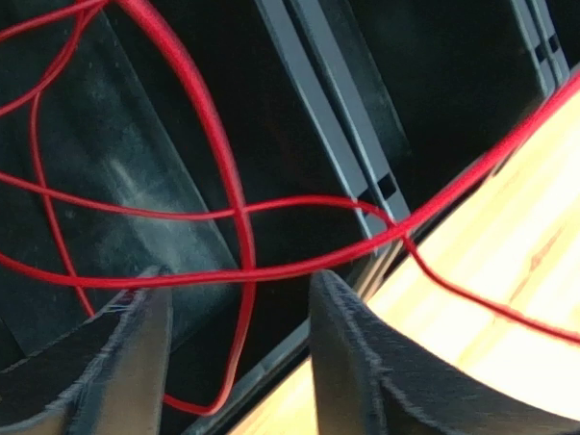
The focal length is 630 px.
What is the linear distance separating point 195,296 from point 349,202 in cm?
8.2

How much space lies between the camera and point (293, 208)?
208 mm

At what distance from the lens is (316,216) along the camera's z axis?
0.662ft

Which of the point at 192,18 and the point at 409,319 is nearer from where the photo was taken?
the point at 192,18

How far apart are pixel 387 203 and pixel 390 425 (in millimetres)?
133

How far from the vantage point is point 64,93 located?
0.21 metres

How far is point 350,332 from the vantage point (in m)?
0.10

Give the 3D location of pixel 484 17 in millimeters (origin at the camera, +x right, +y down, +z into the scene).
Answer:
(79, -82, 262)

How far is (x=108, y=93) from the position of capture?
219 millimetres

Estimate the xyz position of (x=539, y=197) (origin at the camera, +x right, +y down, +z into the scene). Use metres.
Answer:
(0.154, -0.013, 0.401)

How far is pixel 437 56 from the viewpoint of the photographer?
0.29 m

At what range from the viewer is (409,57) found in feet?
0.97

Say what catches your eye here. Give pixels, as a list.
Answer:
- red cable [227, 160]

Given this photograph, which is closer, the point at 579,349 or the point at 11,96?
the point at 11,96

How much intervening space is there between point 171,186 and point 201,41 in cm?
6.1

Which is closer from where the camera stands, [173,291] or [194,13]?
[194,13]

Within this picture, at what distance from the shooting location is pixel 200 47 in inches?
7.69

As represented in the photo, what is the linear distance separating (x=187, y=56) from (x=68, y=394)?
14.6cm
